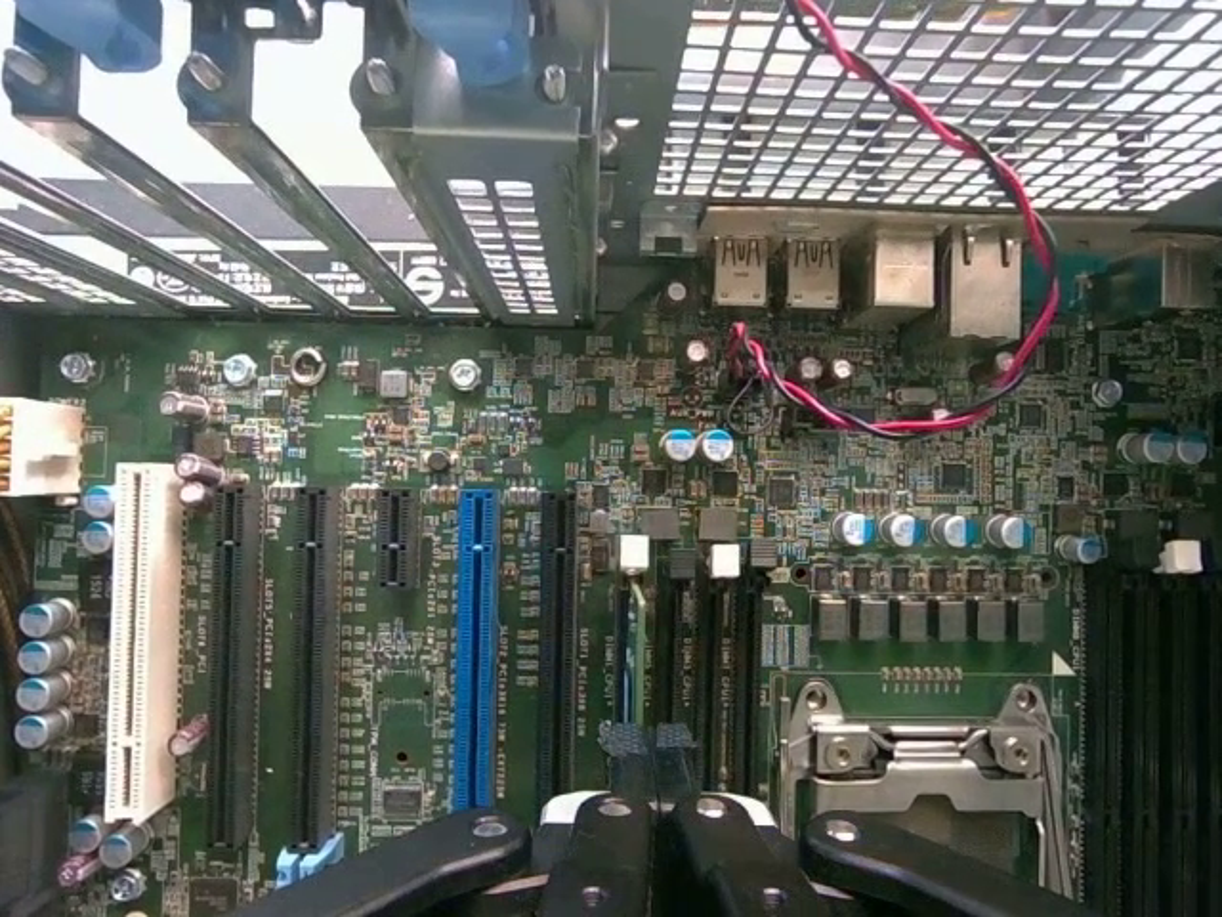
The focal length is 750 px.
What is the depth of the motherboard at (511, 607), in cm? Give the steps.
Physical size ~ 26.3 cm
Edges: (78, 618), (1084, 593)
Size in pixels = sqrt((1084 - 78)**2 + (618 - 593)**2) = 1006 px
Depth = focal length * physical size / size in pixels = 750 * 26.3 / 1006 = 19.6 cm
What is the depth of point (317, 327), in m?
0.20
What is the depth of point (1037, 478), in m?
0.20
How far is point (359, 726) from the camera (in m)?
0.19
